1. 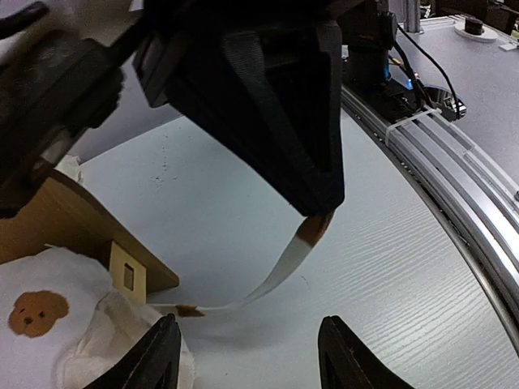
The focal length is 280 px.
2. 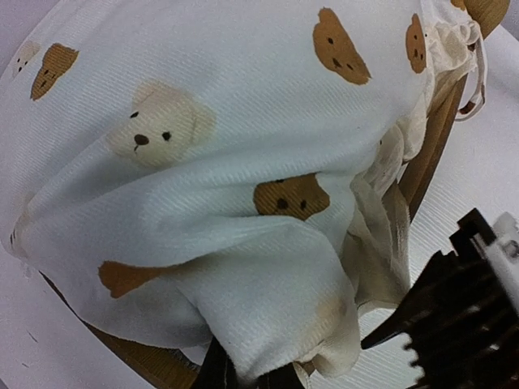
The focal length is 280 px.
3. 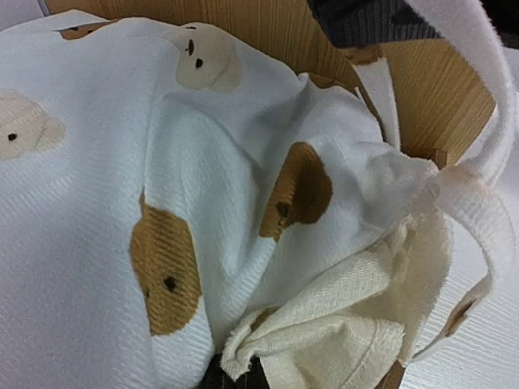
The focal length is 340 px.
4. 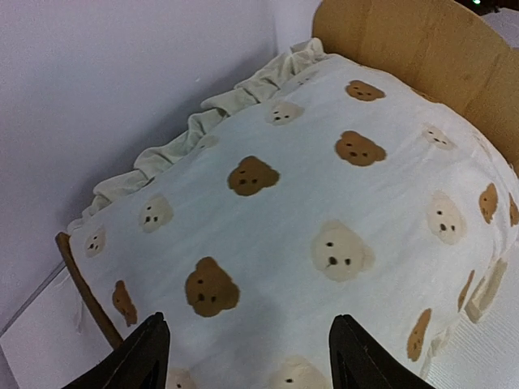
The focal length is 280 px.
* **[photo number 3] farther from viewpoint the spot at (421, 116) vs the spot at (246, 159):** The spot at (421, 116).
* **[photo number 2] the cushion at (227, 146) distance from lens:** 9.0cm.
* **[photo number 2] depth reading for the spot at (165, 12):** 9.6cm.
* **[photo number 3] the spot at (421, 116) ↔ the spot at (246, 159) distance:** 15.5cm.
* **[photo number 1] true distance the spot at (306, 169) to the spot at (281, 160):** 1.0cm.
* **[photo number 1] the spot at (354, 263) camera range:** 24.0cm.
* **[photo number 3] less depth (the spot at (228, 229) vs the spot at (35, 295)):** The spot at (35, 295).
